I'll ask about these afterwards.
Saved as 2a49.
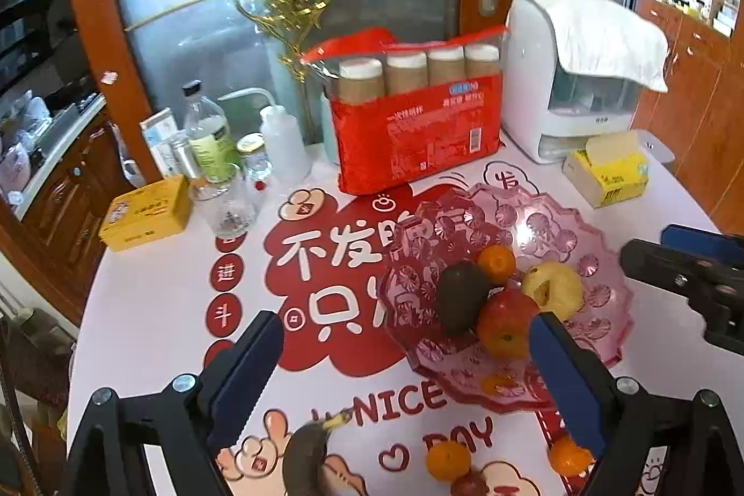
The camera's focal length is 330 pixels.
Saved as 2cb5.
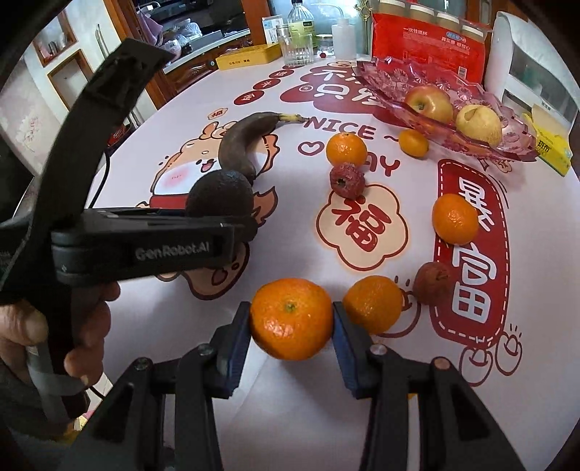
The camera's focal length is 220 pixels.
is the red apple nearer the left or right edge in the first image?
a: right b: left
a
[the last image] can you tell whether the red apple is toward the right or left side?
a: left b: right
b
